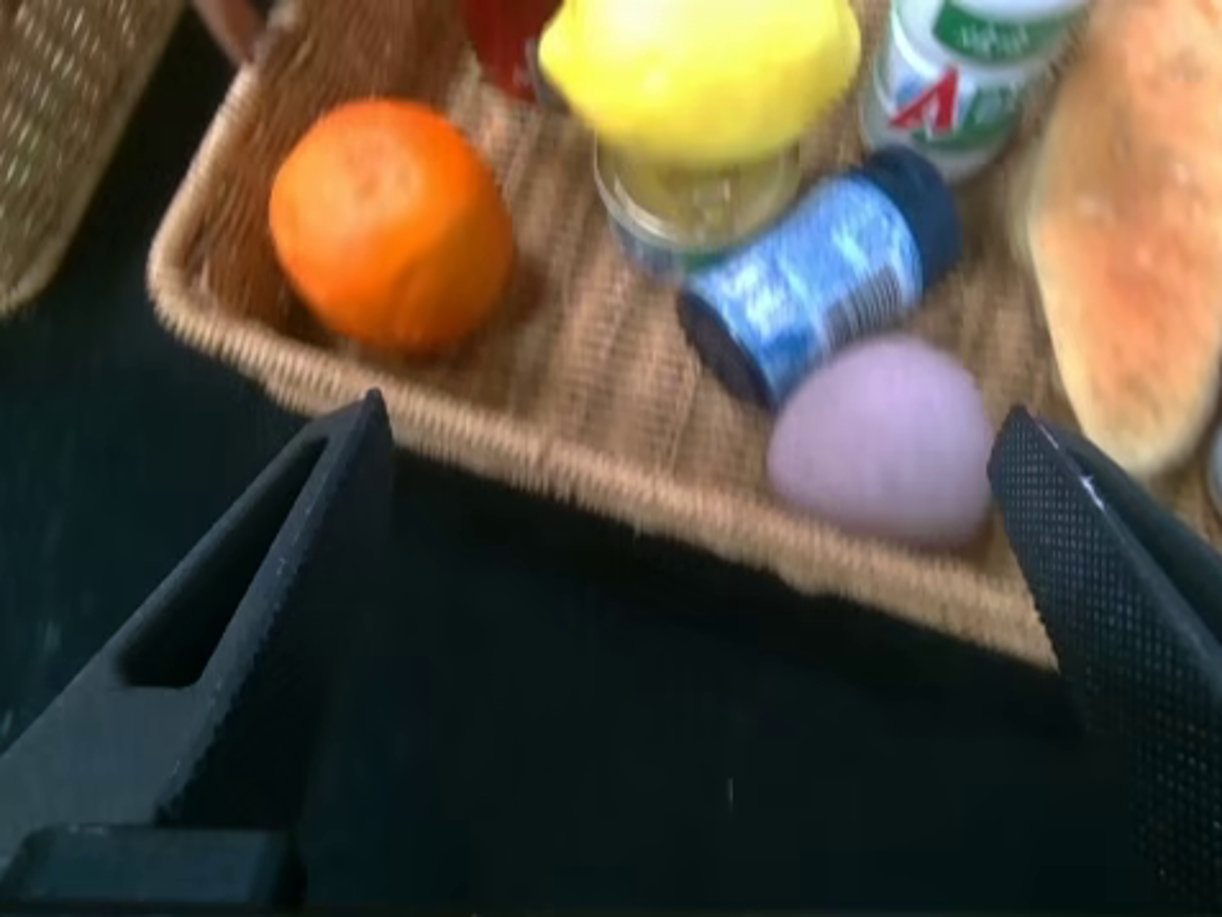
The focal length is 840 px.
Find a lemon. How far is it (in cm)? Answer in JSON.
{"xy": [700, 80], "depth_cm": 20.6}
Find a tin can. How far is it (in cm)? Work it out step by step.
Pixel: (682, 213)
Edges: (607, 212), (779, 214)
Size in pixels = sqrt((779 - 607)^2 + (214 - 212)^2) = 172 px
Actual size ≈ 5.5 cm
Distance = focal length * actual size / size in pixels = 840 * 5.5 / 172 = 26.9 cm
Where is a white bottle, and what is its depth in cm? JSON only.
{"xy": [969, 49], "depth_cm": 22.6}
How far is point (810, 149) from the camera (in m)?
0.307
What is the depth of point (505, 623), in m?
0.281
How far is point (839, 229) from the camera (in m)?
0.247
